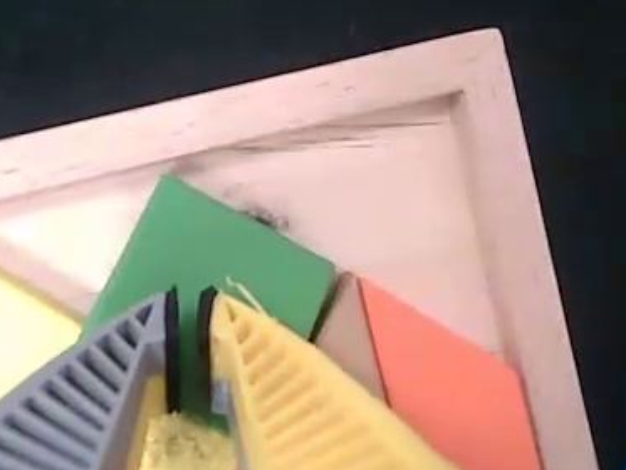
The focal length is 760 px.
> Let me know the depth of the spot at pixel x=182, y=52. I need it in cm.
14.2 cm
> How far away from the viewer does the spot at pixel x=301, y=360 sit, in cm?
11.5 cm
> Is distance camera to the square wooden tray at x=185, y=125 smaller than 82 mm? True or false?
false
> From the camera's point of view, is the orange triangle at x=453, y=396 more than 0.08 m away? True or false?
true
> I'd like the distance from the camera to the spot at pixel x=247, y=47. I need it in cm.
14.5 cm
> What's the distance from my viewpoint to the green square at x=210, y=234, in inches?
5.4 in
